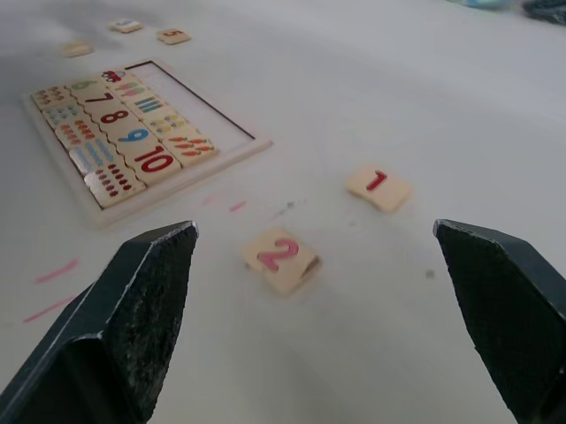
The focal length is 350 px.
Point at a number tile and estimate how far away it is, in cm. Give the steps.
Location: (112, 183)
Edges: (92, 193), (133, 172)
Apparent size = √((133 − 92)² + (193 − 172)²) = 46 px
Real size ≈ 2.8 cm
Depth = focal length × real size / apparent size = 350 × 2.8 / 46 = 21.3 cm
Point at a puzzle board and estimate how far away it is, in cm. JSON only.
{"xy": [130, 132], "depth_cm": 25.5}
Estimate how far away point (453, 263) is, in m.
0.092
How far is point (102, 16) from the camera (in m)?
0.454
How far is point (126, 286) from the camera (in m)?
0.062
